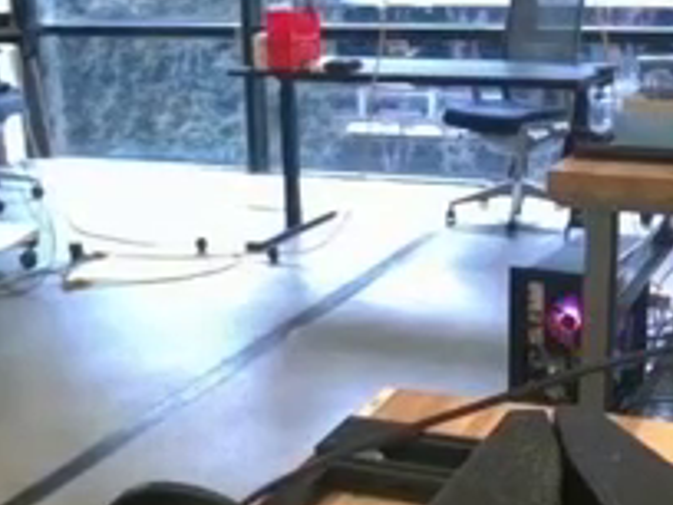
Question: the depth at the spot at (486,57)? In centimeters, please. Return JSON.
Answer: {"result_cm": 476.8}

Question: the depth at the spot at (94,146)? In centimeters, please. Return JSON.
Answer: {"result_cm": 598.1}

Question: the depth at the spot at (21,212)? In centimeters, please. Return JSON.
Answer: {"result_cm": 518.4}

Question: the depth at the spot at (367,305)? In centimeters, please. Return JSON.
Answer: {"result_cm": 387.7}

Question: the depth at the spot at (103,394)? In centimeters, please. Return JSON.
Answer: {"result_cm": 325.0}

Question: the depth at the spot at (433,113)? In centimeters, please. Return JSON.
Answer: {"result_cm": 502.4}

